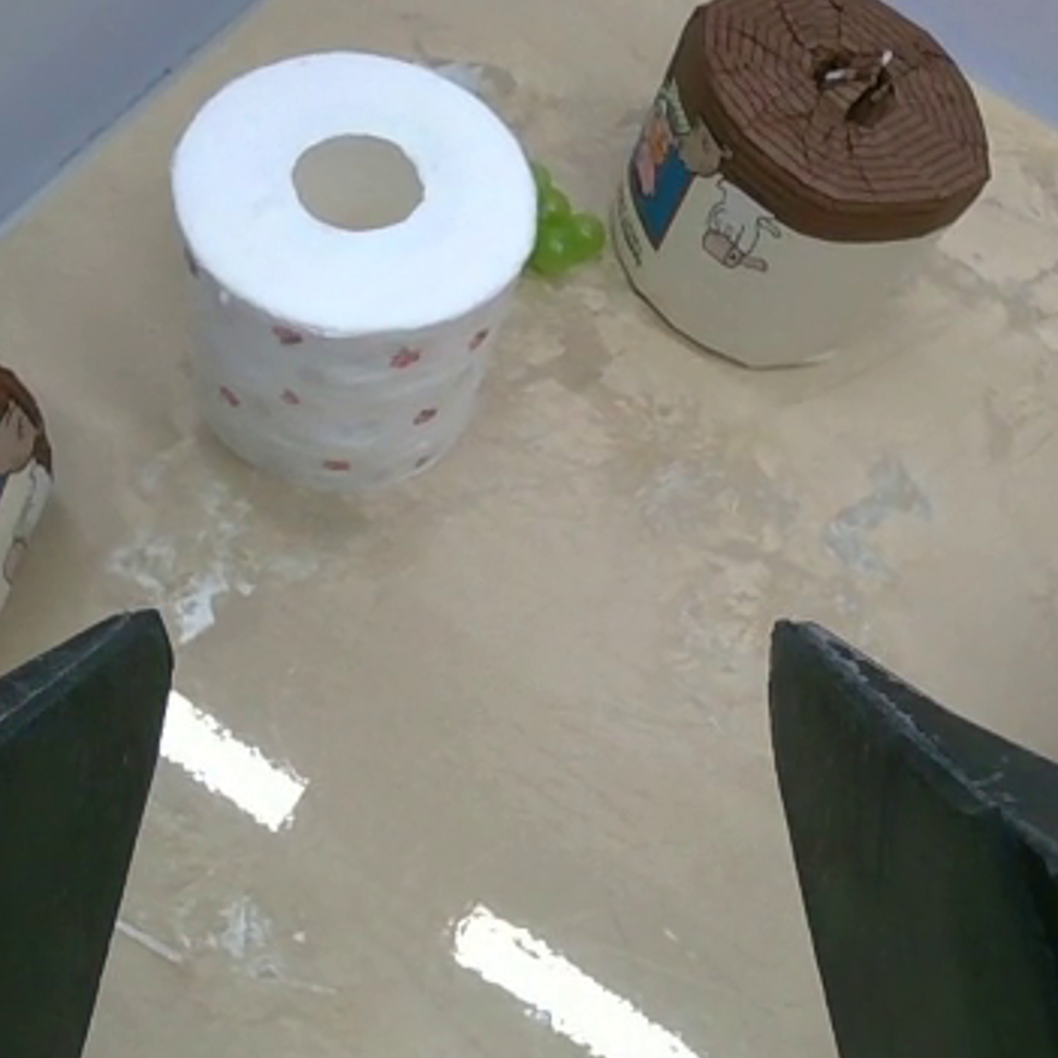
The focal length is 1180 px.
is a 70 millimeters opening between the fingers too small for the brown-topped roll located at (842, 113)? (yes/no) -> Yes
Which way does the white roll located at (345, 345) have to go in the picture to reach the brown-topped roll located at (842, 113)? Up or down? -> Up
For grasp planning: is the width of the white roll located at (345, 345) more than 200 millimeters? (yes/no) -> No
